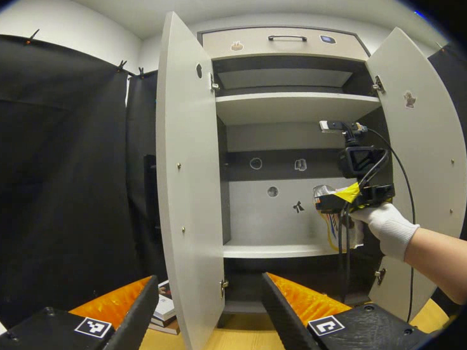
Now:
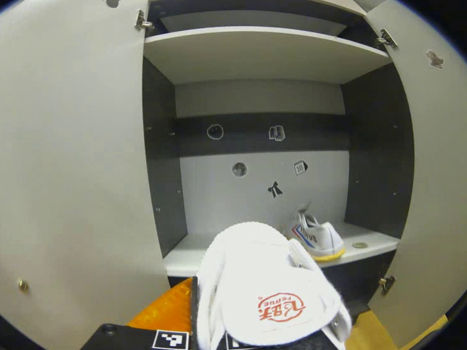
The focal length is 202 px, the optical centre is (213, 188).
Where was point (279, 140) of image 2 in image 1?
[302, 170]
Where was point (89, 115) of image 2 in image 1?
[200, 154]
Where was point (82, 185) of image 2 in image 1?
[198, 189]
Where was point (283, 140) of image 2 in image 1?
[305, 170]
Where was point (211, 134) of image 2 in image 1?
[253, 165]
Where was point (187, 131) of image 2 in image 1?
[235, 162]
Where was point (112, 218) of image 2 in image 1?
[206, 210]
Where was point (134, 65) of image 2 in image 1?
[212, 120]
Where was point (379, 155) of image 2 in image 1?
[374, 179]
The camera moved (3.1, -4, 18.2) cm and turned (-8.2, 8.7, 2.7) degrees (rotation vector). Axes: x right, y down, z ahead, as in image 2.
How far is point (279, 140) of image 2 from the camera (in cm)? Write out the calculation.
Match in image 1: (302, 170)
Lens distortion: too large to triangulate
Depth ≈ 50.1 cm
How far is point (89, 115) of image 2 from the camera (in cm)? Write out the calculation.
Match in image 1: (200, 154)
Lens distortion: too large to triangulate
Depth ≈ 14.5 cm
